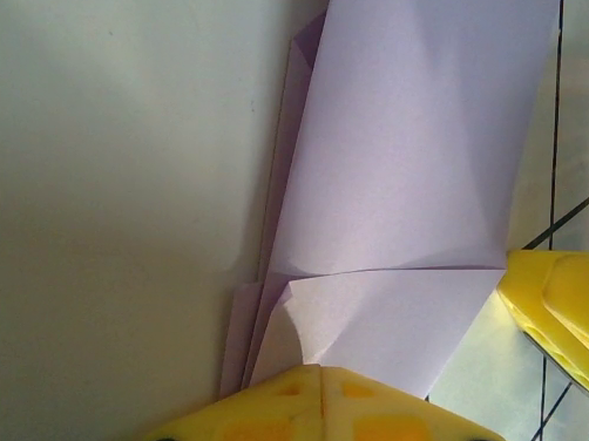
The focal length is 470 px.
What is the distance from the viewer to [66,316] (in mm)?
61

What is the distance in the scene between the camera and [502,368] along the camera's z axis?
0.567ft

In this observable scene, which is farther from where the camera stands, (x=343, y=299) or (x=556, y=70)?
(x=556, y=70)

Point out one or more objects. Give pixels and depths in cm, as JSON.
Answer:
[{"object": "paper", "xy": [417, 172], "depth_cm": 11.0}]

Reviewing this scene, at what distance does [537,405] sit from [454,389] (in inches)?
3.72

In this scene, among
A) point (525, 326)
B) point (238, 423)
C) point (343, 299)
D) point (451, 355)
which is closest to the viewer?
point (238, 423)

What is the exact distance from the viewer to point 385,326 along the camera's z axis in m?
0.111

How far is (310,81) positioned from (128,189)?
37 mm

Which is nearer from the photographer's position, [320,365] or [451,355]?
[320,365]

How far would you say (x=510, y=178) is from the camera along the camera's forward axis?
15.3cm

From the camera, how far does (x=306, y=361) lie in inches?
3.64

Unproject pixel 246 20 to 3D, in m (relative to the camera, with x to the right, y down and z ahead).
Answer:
(-0.008, -0.032, 0.075)

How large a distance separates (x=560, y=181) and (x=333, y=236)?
0.473ft

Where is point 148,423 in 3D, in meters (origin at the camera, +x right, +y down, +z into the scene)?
(-0.023, 0.031, 0.072)

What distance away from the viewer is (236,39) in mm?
74

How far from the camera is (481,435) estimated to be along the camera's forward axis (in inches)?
2.53

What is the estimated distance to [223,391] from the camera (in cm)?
8.1

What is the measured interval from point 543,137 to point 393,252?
0.102 m
